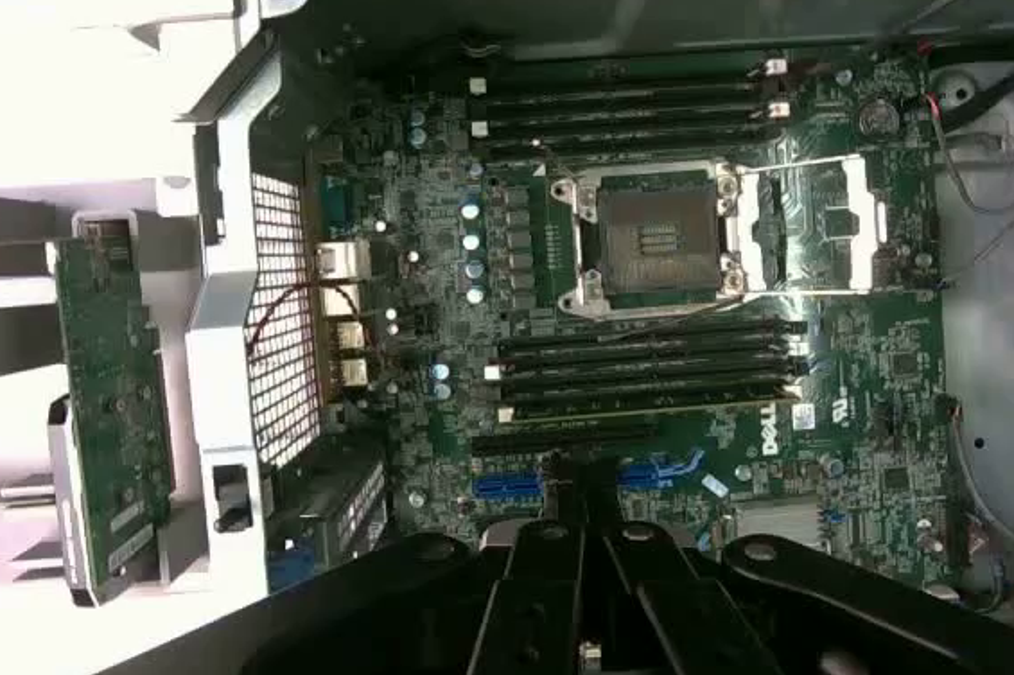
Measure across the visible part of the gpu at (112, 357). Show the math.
Actual span ≈ 16.7 cm
Endpoints: (98, 221), (136, 578)
Apparent span = √((136 − 98)² + (578 − 221)²) = 359 px
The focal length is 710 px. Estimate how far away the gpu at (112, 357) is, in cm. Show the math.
Depth = focal length × actual span / apparent span = 710 × 16.7 / 359 = 33.0 cm
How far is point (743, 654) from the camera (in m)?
0.075
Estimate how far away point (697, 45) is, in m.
0.344
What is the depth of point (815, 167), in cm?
35.3
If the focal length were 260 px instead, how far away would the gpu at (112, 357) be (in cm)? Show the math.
Depth = focal length × actual span / apparent span = 260 × 16.7 / 359 = 12.1 cm
